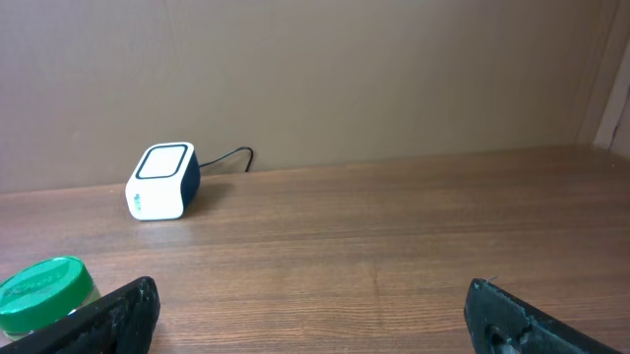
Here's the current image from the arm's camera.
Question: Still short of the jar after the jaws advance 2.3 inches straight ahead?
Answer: Yes.

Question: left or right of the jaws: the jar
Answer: left

